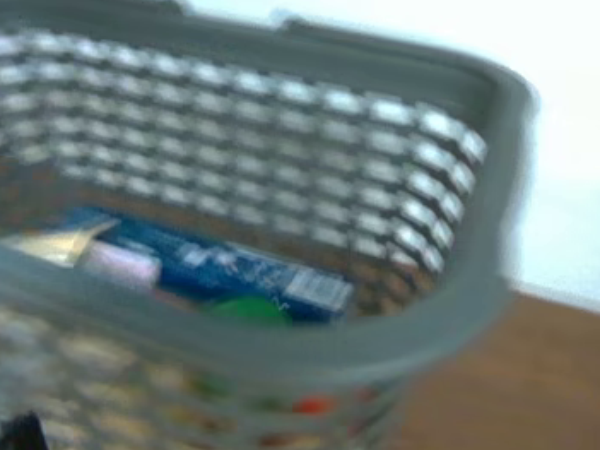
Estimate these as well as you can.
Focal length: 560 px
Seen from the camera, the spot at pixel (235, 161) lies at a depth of 18.3 inches.
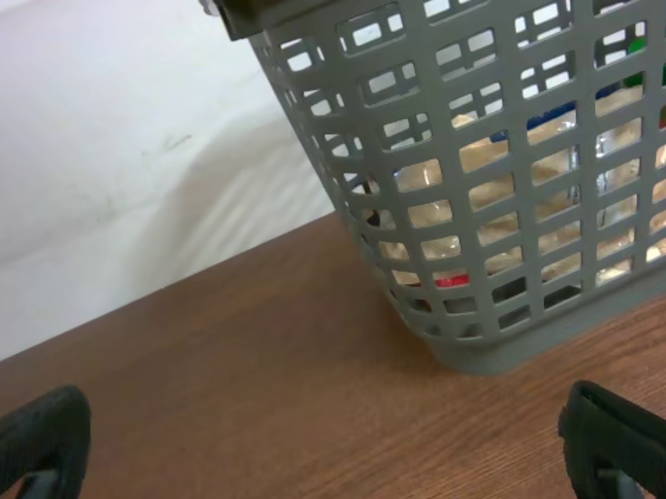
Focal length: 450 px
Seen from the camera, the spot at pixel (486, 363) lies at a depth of 12.0 inches.
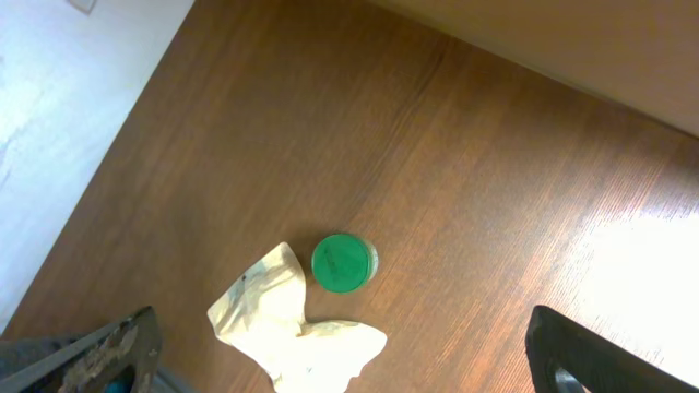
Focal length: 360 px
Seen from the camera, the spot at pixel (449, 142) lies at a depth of 18.5 inches.
